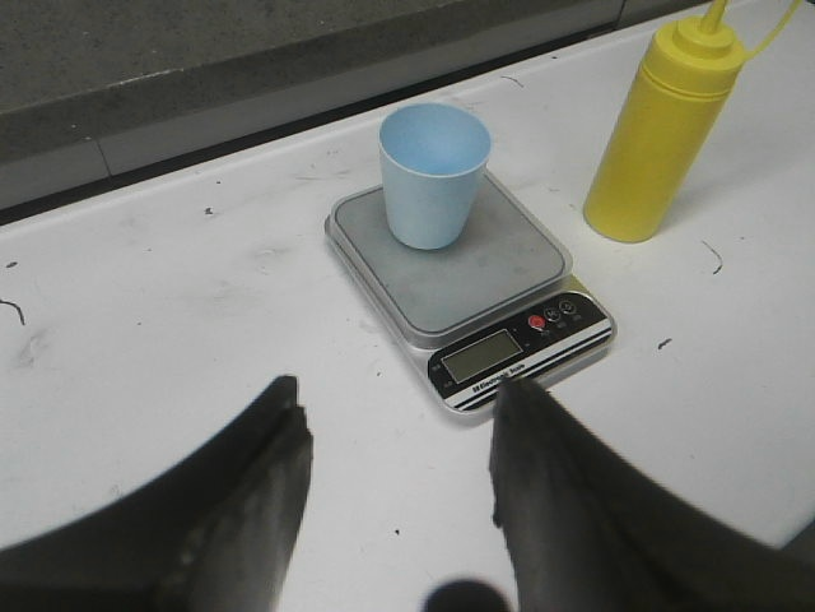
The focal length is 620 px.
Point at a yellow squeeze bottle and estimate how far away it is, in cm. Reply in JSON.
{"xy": [694, 58], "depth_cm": 40.8}
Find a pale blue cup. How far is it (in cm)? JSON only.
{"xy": [434, 145], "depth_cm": 44.1}
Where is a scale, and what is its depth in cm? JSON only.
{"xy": [485, 309], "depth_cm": 42.7}
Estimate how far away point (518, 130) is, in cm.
61.8
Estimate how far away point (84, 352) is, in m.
0.428
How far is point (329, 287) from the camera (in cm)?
47.7
